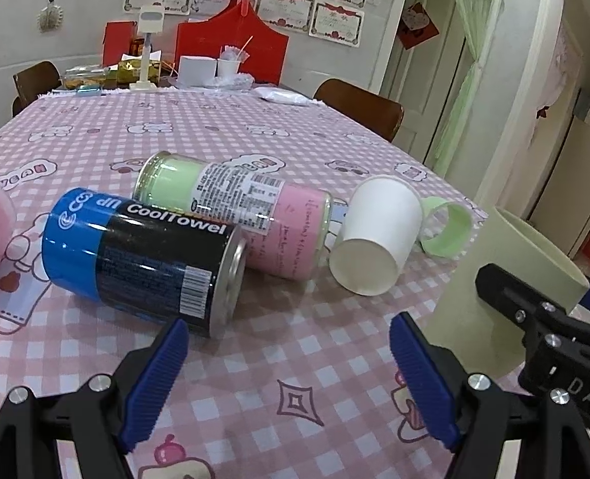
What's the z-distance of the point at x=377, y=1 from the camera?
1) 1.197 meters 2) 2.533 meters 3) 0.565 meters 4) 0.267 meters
1
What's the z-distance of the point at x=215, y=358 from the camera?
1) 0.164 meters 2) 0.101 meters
1
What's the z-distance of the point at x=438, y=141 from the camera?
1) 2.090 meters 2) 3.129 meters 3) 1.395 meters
1
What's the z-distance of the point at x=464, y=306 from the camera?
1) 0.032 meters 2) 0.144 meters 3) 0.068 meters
2
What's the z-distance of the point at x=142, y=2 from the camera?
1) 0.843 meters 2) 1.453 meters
1
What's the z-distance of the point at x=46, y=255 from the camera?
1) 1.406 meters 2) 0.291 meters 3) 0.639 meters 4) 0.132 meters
4
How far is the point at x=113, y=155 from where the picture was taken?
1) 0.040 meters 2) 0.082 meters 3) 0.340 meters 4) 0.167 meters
3
